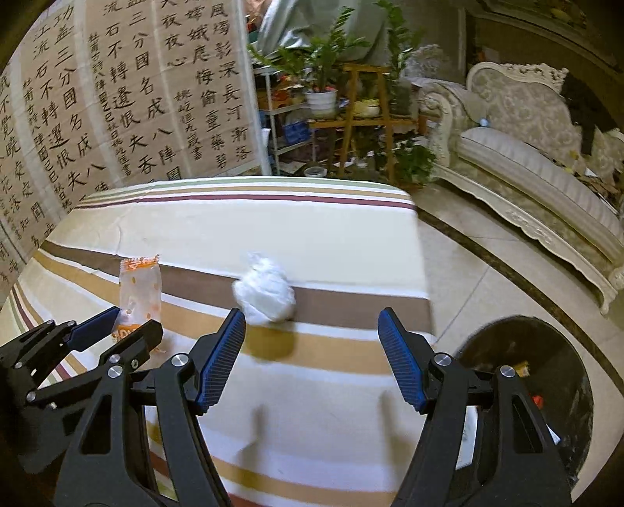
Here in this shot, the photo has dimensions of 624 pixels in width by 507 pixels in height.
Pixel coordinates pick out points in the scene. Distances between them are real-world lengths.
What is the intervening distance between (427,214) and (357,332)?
4.190ft

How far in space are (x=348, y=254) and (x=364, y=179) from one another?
4.038ft

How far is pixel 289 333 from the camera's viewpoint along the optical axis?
0.16m

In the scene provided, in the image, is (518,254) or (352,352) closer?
(352,352)

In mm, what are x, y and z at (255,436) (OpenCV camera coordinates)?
(-34, 110, 109)

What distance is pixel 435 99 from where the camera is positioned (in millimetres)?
1091

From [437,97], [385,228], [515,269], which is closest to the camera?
[385,228]

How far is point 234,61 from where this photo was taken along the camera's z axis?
2.270 feet

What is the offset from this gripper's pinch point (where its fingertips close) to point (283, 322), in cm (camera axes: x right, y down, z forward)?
(-2.2, 1.4, 3.7)

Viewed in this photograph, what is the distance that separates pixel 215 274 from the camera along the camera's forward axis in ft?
0.67

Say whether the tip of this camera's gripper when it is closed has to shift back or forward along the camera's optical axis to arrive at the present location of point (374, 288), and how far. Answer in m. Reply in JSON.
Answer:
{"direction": "forward", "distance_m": 0.052}

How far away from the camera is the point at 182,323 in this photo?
6.58 inches

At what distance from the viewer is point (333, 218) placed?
24.8 centimetres

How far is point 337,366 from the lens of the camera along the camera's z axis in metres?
0.14

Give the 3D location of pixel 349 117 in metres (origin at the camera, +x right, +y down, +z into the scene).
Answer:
(0.169, -0.621, 0.985)

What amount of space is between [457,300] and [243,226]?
933 mm

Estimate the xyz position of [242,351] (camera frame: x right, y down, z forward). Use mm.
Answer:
(-48, 69, 151)

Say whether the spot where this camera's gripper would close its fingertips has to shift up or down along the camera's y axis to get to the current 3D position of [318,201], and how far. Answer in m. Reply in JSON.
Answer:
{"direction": "up", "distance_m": 0.095}

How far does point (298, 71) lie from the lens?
928mm

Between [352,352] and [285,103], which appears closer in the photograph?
[352,352]

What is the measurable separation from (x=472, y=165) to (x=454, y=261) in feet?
2.06

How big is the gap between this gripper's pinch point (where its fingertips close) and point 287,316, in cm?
3.6

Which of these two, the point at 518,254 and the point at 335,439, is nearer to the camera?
the point at 335,439

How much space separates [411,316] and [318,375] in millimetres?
79

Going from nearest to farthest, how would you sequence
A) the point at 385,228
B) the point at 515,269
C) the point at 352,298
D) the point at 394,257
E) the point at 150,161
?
1. the point at 352,298
2. the point at 394,257
3. the point at 385,228
4. the point at 150,161
5. the point at 515,269

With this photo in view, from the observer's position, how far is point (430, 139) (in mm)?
1278

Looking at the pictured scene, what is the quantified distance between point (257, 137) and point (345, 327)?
1.01 m
